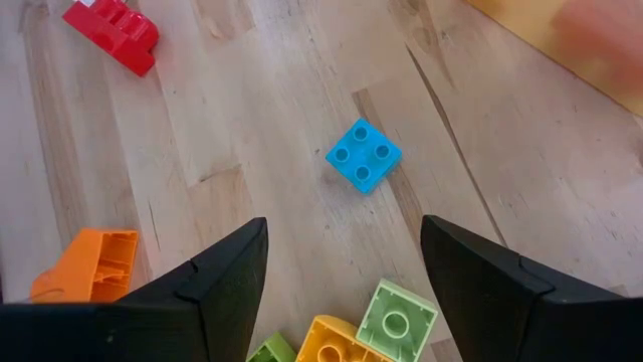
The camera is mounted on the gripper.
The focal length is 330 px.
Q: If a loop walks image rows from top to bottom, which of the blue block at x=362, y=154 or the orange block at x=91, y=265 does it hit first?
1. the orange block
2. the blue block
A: 2
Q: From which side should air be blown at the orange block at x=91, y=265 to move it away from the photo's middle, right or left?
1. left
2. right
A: 2
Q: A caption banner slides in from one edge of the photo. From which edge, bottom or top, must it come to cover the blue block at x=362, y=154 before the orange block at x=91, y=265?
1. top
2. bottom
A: 1
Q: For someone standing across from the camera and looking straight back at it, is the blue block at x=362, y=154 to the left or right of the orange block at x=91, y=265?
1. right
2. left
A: 2
